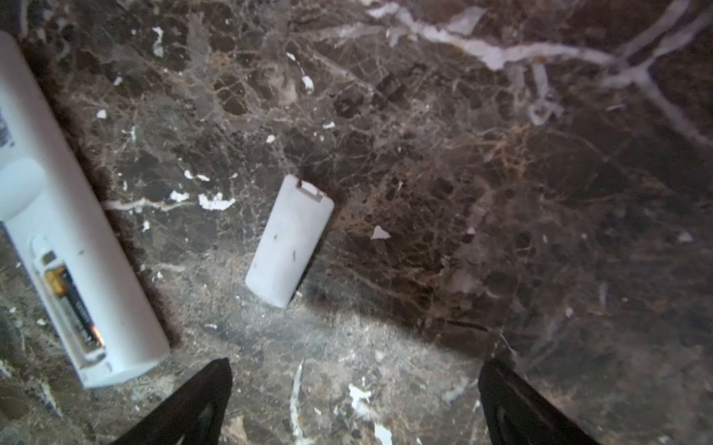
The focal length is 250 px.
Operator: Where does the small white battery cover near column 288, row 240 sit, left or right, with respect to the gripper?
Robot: left
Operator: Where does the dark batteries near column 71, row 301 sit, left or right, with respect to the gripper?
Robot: left
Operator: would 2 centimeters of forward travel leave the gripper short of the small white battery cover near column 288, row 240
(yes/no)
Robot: yes
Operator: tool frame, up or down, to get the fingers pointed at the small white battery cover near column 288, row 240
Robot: up
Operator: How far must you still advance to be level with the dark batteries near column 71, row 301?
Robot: 44 millimeters
